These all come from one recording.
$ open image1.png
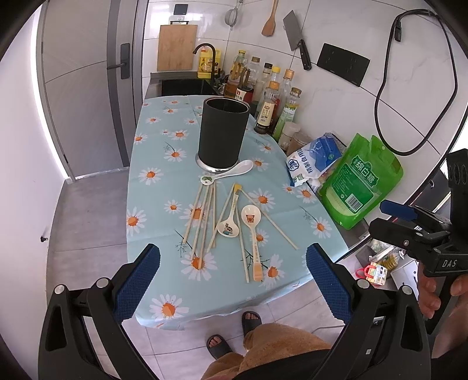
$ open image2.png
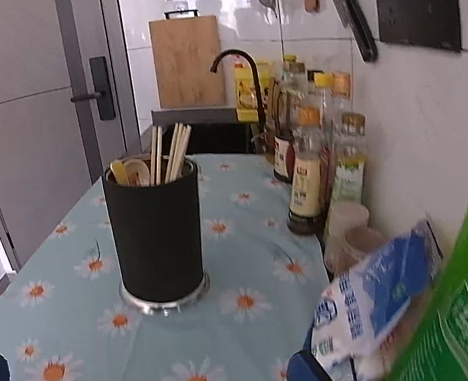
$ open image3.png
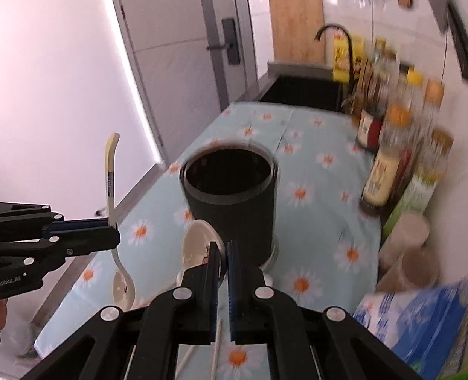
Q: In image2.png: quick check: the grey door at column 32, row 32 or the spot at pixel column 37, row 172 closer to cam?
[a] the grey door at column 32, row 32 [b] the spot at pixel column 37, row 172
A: [a] the grey door at column 32, row 32
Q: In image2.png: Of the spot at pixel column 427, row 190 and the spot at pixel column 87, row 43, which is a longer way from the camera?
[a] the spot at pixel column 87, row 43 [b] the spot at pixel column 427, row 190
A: [a] the spot at pixel column 87, row 43
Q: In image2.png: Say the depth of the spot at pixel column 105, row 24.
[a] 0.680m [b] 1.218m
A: [b] 1.218m
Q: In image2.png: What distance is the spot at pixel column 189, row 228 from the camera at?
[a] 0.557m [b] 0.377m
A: [b] 0.377m
